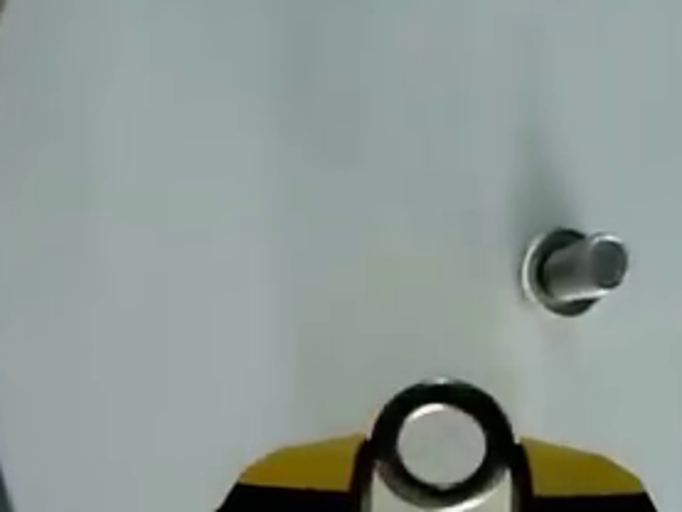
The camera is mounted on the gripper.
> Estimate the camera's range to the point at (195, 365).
22.4 centimetres
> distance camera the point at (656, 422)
19.0 centimetres
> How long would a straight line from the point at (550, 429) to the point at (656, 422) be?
4.9 centimetres
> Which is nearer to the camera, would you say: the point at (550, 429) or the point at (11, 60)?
the point at (550, 429)
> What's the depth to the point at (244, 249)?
22.6 centimetres
